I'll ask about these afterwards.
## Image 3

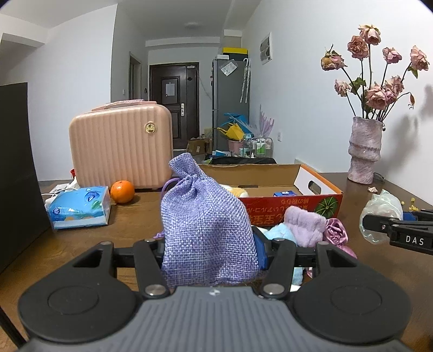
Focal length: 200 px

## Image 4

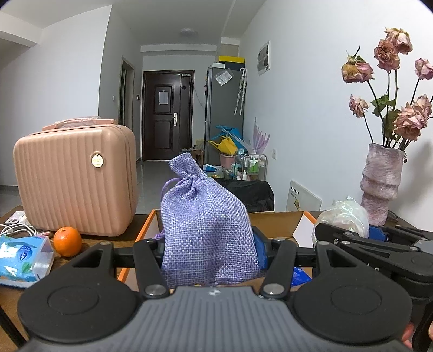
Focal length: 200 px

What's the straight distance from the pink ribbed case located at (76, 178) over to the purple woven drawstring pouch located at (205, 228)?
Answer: 0.34 m.
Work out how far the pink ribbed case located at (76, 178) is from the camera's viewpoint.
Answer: 0.33 m.
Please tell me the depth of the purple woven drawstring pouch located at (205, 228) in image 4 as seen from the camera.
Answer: 0.11 m.
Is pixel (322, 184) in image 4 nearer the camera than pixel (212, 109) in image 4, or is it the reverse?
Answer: Pixel (322, 184) in image 4.
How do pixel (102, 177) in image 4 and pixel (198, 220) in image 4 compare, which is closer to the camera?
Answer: Pixel (198, 220) in image 4.
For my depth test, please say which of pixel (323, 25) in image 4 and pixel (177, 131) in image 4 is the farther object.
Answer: Pixel (177, 131) in image 4.
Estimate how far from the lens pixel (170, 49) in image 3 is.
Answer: 3.88 m.
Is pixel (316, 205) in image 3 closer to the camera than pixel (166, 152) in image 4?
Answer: Yes.
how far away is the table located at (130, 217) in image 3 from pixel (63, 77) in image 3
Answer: 2.99 m.
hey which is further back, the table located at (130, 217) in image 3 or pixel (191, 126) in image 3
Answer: Pixel (191, 126) in image 3.
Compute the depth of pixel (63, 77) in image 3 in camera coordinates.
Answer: 2.01 m.
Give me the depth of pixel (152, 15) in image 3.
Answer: 2.37 m.
